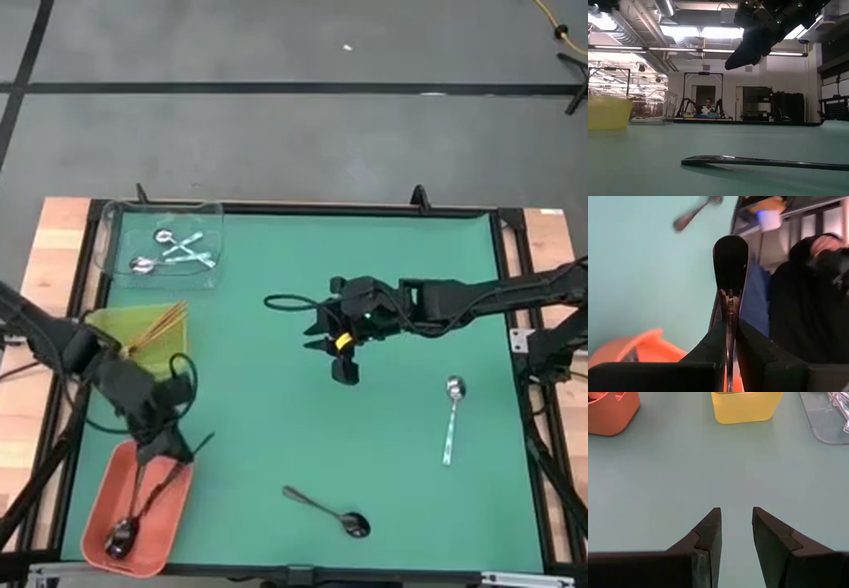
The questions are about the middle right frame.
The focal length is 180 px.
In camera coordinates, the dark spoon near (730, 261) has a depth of 0.09 metres.
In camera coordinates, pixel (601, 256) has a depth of 0.19 metres.
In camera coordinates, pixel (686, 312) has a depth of 0.29 metres.
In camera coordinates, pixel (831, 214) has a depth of 1.96 metres.
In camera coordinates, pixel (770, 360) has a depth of 0.06 metres.
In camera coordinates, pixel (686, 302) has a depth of 0.29 metres.
